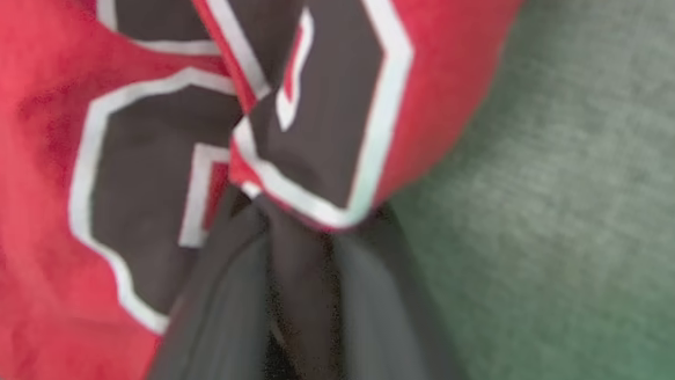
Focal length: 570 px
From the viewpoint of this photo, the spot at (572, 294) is 8 centimeters away.
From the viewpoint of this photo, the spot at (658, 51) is 7 centimeters away.
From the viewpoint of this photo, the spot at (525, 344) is 9 centimeters away.
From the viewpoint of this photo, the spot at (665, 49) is 7 centimeters away.
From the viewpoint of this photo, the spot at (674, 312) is 8 centimeters away.
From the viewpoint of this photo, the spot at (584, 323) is 8 centimeters away.
